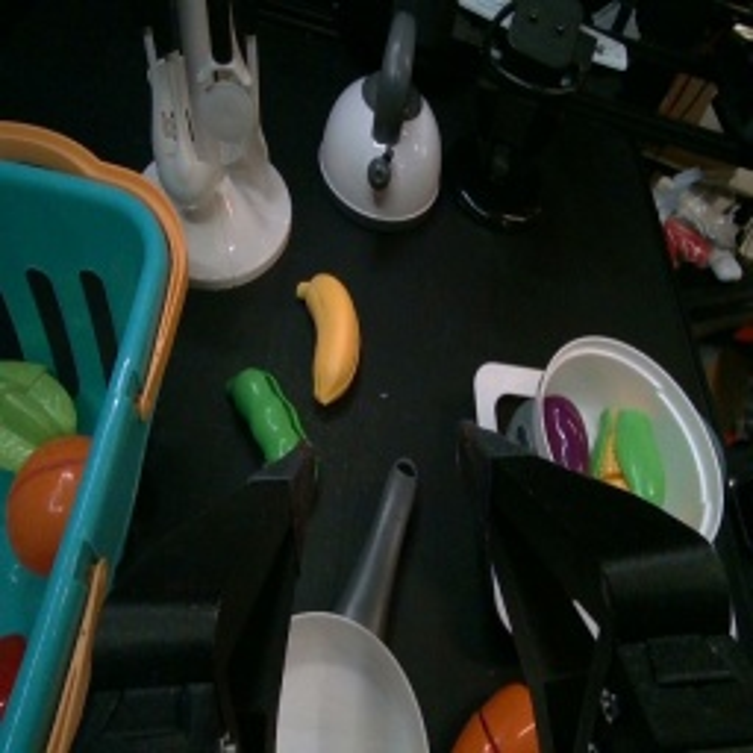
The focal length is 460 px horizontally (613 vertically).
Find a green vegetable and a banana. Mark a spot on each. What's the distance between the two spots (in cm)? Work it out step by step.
Green vegetable: pixel (272, 413), depth ≈ 28.4 cm
Banana: pixel (330, 333), depth ≈ 31.7 cm
Gap in the image plane ≈ 5.1 cm
Depth gap = 31.7 − 28.4 = 3.3 cm
Total distance = √(gap in the image plane² + depth gap²) = √(5.1² + 3.3²) = 6.1 cm
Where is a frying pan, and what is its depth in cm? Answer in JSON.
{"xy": [354, 672], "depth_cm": 25.4}
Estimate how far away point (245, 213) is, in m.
0.354
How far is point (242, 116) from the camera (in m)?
0.305
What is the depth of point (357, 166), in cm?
38.1
